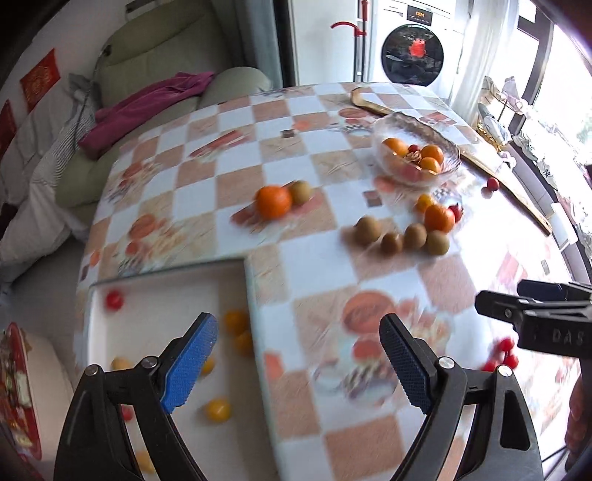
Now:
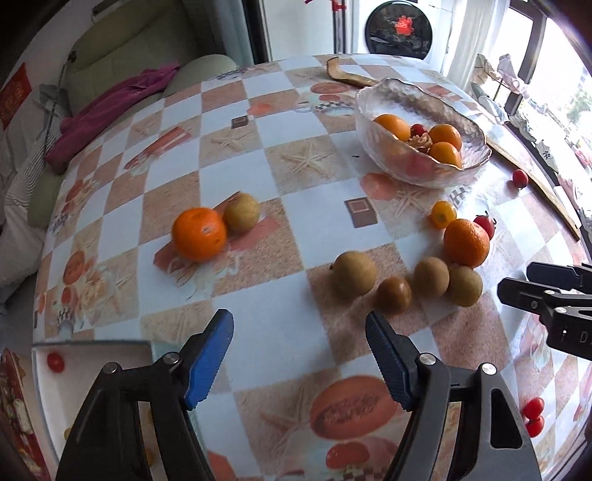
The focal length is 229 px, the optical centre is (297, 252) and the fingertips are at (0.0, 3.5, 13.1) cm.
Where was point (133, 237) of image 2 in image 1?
[209, 204]
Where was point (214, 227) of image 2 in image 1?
[285, 197]
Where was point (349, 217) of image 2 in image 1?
[365, 201]
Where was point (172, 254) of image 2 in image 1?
[246, 215]
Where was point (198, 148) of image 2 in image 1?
[258, 149]
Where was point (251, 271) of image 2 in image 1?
[304, 227]
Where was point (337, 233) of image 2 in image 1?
[358, 209]
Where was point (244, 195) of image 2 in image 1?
[302, 181]
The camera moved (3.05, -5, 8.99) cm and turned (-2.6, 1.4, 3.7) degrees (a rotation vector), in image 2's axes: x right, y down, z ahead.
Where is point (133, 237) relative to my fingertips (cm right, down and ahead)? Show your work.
Same point in image 1: (209, 204)
Lens distortion: too large to triangulate
Depth by eye: about 16.9 cm
Right of the camera: about -15.0 cm
Down from the camera: about -1.4 cm
Offset = (right, down, depth) - fingertips = (-15.0, -1.4, 16.9) - (0.0, 3.5, 13.1) = (-15.0, -4.9, 3.8) cm
Would closing now pinch that exact spot? no
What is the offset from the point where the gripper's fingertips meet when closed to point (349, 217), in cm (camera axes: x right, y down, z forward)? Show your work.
Same point in image 1: (365, 201)
Lens distortion: too large to triangulate
Depth by eye: about 16.1 cm
Right of the camera = (x - centre x) * depth / focal length = (349 - 297) * 16.1 / 229 = 3.7 cm
Down from the camera = (y - centre y) * depth / focal length = (217 - 252) * 16.1 / 229 = -2.5 cm
Offset = (right, down, depth) - fingertips = (3.7, -2.5, 16.1) - (0.0, 3.5, 13.1) = (3.7, -6.0, 3.0) cm
Would closing now pinch that exact spot? no
